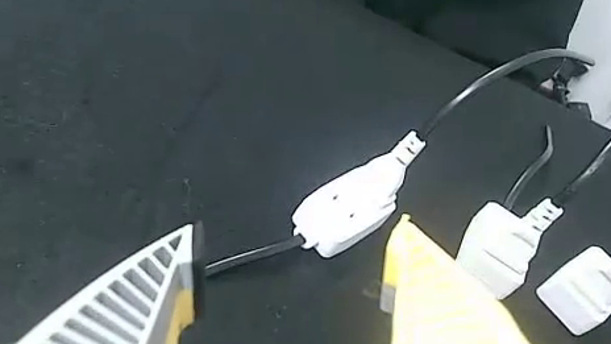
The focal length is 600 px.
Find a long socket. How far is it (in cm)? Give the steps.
Position in the image: (350, 207)
Endpoints: (349, 171), (380, 220)
Size in pixels = √((380 - 349)² + (220 - 171)²) = 58 px
True size ≈ 2.8 cm
Distance from the camera = focal length · true size / size in pixels = 600 · 2.8 / 58 = 29.0 cm
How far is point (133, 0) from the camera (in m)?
0.366
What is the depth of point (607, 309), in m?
0.297
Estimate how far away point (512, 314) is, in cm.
30.3
